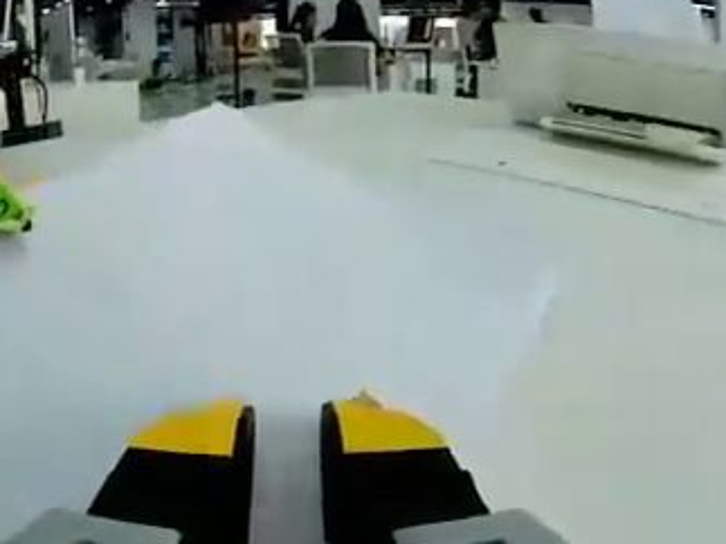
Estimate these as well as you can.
From the lens, the surface at x=124, y=394 is about 128 millimeters away.
By my estimate, the surface at x=630, y=113 is 587 millimeters from the camera.
The picture puts the surface at x=266, y=306 at a depth of 183 millimeters.
Along the optical axis, the surface at x=473, y=180 is offset behind the surface at x=576, y=268 by 149 millimeters.
The surface at x=628, y=120 lies at roughly 599 millimeters from the camera.
